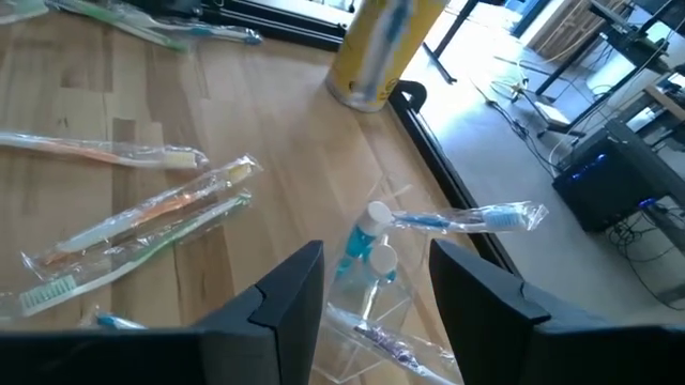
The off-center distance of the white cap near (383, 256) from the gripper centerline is 0.5 inches to the right.
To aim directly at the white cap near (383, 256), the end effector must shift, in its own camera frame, down.
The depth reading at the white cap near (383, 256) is 9.8 inches.
